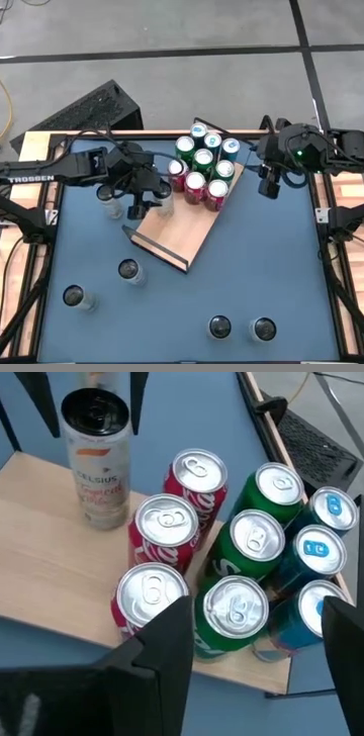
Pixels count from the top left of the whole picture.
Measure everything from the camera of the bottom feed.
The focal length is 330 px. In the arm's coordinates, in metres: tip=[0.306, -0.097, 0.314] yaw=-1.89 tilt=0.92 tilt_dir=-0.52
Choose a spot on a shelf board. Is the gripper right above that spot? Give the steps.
Shelf board: pixel (35, 544)
Where the gripper would land: (169, 708)
Offset right in the picture: about -0.170 m
Offset up in the picture: about 0.157 m
Picture right, in the arm's axes = (cos(yaw), sin(yaw)) = (cos(-1.89), sin(-1.89)) = (-0.314, -0.949)
Picture up, in the arm's axes = (-sin(yaw), cos(yaw)) = (0.949, -0.314)
Move = offset right * picture right + offset up * picture up = -0.170 * (-0.314, -0.949) + 0.157 * (0.949, -0.314) = (0.202, 0.112) m
Goal = tip + move = (0.306, -0.097) + (0.202, 0.112) = (0.508, 0.015) m
Distance to move = sqrt(0.202^2 + 0.112^2) = 0.231 m
Lined up (within 0.02 m)? 0.231 >= 0.02, so no
